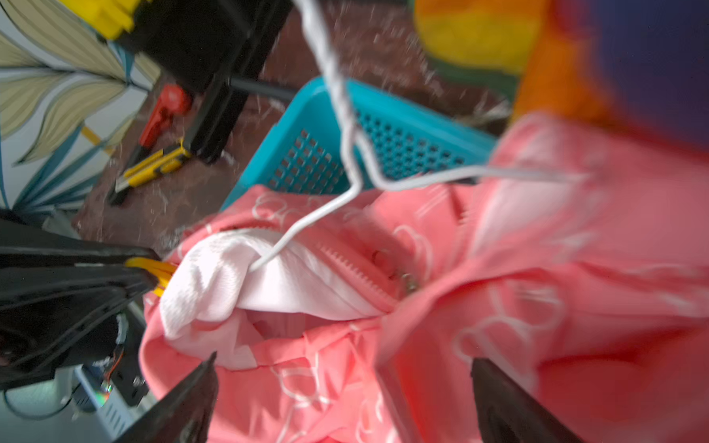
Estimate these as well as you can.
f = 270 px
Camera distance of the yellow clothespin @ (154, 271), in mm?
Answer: About 140 mm
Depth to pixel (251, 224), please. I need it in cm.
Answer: About 15.4 cm
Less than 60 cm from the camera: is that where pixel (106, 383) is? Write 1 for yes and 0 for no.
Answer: 1
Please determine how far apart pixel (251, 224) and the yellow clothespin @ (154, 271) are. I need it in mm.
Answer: About 55 mm
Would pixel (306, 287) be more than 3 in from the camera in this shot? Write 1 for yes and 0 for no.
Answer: 1
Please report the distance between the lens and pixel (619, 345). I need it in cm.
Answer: About 12.2 cm
